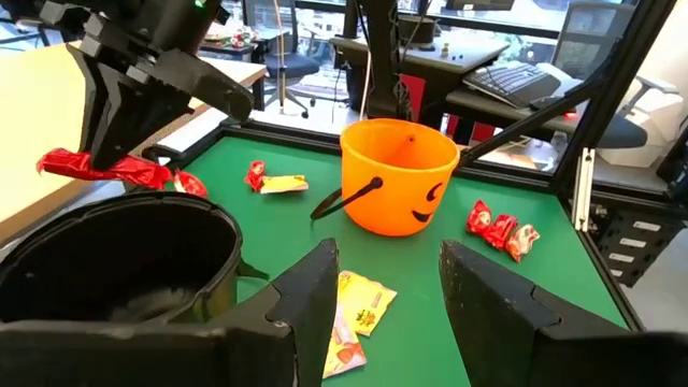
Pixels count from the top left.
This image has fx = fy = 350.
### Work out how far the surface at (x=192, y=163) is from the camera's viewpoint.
It's roughly 66.1 centimeters from the lens.

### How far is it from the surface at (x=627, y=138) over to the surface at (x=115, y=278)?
Estimated: 235.5 centimeters.

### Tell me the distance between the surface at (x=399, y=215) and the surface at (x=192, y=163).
About 41.4 centimeters apart.

